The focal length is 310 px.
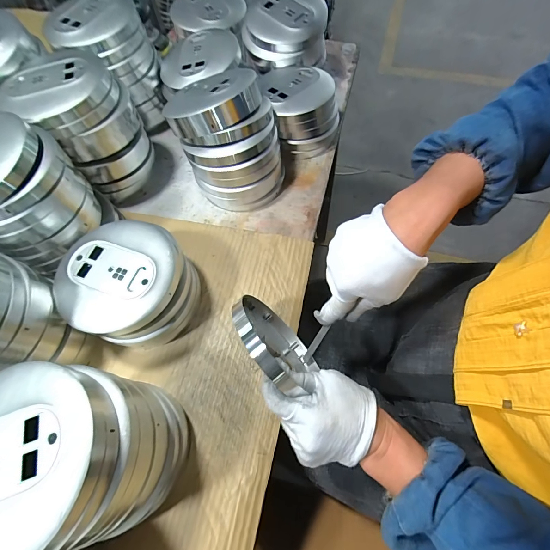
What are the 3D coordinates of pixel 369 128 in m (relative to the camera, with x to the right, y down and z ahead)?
(0.456, -0.701, 1.485)

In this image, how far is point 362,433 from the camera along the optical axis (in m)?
0.275

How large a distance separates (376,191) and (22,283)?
1258 millimetres

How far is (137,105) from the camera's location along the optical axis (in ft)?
1.771

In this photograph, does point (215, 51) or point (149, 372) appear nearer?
point (149, 372)

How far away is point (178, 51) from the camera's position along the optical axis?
0.519 metres

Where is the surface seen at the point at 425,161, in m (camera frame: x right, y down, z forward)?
(0.154, -0.115, 0.314)

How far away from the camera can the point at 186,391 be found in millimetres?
380

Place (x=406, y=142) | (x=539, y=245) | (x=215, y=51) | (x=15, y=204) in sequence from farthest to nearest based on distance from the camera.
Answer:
(x=406, y=142) → (x=215, y=51) → (x=15, y=204) → (x=539, y=245)

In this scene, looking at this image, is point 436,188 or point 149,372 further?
point 149,372

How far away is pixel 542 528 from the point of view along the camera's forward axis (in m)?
0.232

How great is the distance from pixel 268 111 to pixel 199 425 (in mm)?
415

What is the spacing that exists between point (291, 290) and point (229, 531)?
0.893 feet

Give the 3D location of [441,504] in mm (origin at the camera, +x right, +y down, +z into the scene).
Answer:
(132, 182, 247)

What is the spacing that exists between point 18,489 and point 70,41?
1.735 feet

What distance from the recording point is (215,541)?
0.318 m

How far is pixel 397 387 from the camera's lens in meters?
0.362

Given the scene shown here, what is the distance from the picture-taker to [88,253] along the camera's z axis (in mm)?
359

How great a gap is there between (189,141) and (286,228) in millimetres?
178

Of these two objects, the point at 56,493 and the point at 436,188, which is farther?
the point at 436,188

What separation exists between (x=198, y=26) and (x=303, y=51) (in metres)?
0.187

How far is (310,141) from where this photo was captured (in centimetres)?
51.2

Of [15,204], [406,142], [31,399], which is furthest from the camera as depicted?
[406,142]
